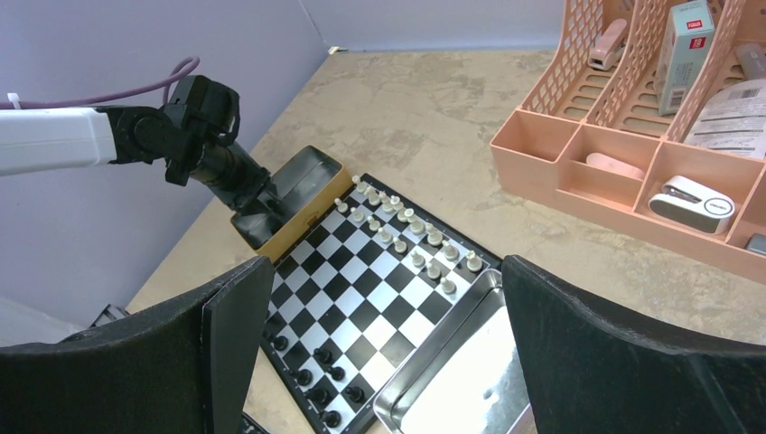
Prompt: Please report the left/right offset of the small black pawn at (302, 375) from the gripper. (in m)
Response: Left by 0.103 metres

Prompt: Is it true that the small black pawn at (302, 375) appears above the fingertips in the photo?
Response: No

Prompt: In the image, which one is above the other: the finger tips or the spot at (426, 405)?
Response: The finger tips

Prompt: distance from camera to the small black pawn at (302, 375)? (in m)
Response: 0.463 metres

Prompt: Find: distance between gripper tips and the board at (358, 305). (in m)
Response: 0.358 metres

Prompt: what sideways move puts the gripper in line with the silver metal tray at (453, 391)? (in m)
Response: Right by 0.068 metres

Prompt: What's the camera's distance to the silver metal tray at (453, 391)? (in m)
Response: 0.408 metres

